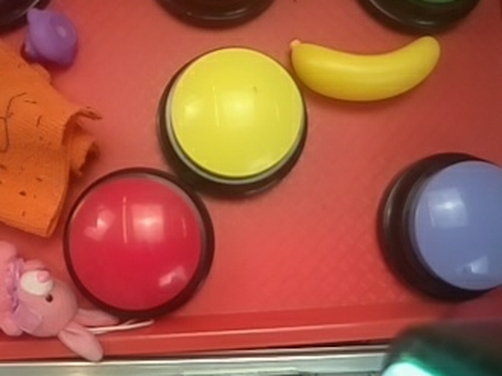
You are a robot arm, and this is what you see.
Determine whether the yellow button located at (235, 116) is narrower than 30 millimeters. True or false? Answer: false
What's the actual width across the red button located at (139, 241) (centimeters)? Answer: 8.1 centimeters
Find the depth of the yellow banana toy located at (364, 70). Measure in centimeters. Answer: 28.2 centimeters
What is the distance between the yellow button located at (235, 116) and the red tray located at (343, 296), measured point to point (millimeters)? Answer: 123 millimeters
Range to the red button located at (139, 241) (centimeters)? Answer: 26.5 centimeters
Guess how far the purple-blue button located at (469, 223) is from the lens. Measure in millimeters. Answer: 266 millimeters
